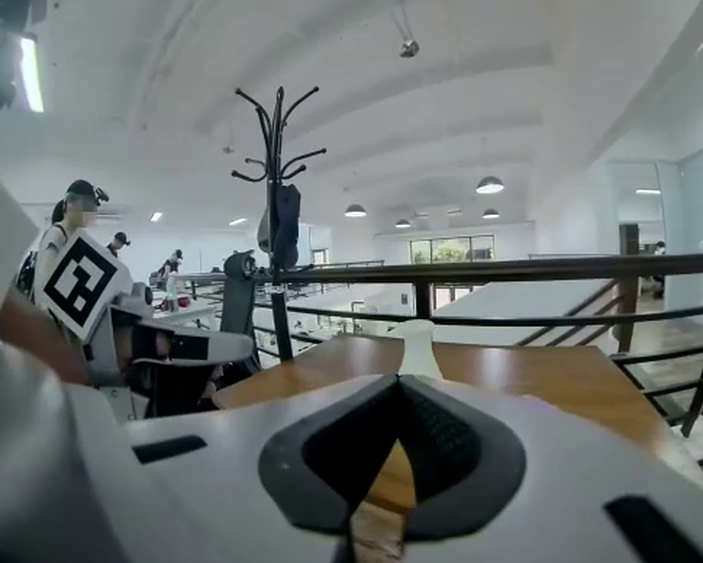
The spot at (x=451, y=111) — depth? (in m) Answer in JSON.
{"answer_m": 2.89}

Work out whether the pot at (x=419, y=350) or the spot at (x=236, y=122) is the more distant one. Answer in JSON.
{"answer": "spot at (x=236, y=122)"}

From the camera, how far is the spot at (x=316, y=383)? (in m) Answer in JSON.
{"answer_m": 0.59}

